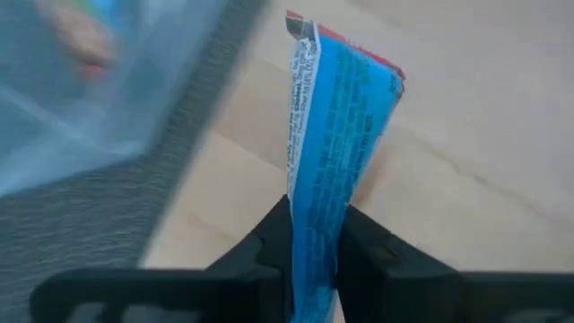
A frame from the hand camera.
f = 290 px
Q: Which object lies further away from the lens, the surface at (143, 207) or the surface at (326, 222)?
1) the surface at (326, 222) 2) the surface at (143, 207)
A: 2) the surface at (143, 207)
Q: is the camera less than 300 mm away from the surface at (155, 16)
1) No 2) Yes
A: 2) Yes
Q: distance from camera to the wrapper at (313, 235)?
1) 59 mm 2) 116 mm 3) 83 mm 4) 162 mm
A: 3) 83 mm
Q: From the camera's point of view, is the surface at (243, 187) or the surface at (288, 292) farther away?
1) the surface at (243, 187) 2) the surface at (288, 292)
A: 1) the surface at (243, 187)
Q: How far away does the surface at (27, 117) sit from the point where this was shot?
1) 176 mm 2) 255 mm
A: 1) 176 mm
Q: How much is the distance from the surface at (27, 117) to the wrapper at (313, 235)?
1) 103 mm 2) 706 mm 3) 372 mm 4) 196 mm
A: 4) 196 mm
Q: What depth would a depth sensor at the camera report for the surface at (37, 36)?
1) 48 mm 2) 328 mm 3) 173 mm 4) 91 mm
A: 3) 173 mm
